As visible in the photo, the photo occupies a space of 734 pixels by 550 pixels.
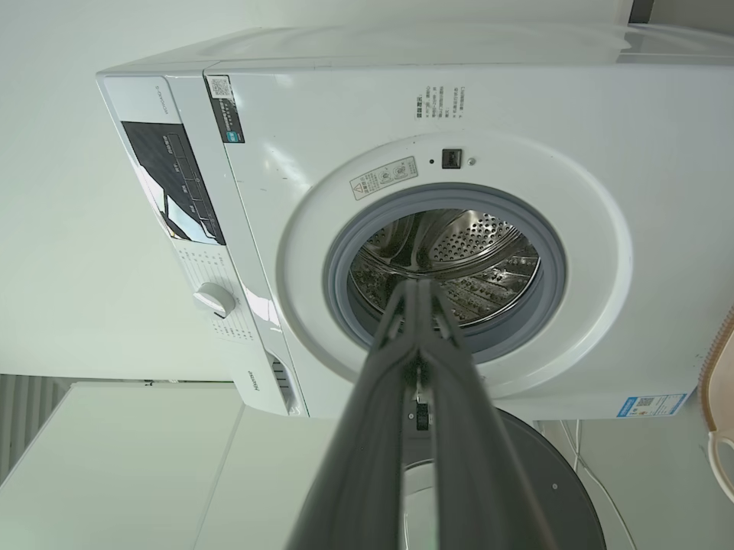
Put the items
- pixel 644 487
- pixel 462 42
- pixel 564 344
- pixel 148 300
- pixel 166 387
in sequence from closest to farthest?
1. pixel 462 42
2. pixel 564 344
3. pixel 644 487
4. pixel 148 300
5. pixel 166 387

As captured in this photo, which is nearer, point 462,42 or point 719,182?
point 719,182

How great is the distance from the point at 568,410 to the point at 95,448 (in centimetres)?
152.2

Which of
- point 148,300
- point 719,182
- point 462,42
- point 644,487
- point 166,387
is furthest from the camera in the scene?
point 166,387

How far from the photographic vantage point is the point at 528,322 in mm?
552

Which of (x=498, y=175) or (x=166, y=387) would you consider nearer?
(x=498, y=175)

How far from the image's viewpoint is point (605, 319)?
0.518 m

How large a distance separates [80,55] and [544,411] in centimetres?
119.2

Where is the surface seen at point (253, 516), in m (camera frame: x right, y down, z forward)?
(-0.323, 0.689, 1.114)

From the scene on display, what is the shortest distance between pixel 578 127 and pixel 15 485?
184.0cm

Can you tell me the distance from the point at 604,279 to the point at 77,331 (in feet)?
5.419

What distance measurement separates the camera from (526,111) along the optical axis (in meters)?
0.353

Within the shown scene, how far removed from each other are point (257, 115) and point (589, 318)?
0.517m

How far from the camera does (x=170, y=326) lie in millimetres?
1362

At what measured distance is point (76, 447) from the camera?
4.568 feet

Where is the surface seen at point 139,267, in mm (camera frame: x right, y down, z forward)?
(-680, -23, 1211)

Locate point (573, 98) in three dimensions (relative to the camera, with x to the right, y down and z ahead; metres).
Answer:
(0.198, -0.172, 0.340)

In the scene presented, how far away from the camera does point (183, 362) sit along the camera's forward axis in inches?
58.35

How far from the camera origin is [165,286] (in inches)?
48.62

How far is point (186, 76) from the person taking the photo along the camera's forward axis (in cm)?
38.0

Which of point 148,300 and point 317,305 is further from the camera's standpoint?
point 148,300

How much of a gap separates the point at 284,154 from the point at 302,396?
1.464 feet

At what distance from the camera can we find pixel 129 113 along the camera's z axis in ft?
1.389
